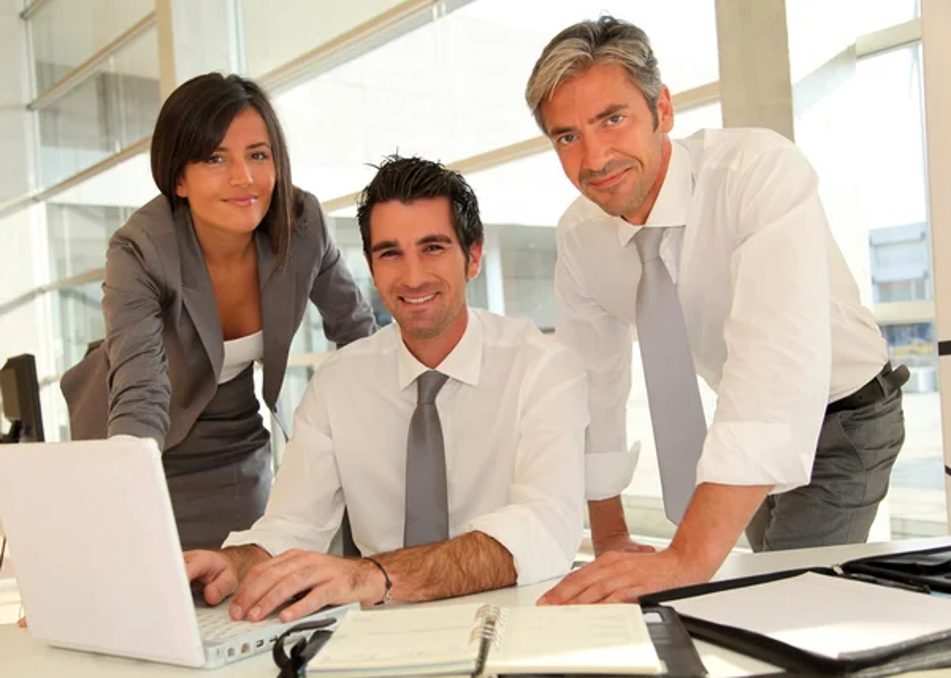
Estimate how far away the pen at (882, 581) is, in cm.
112.1
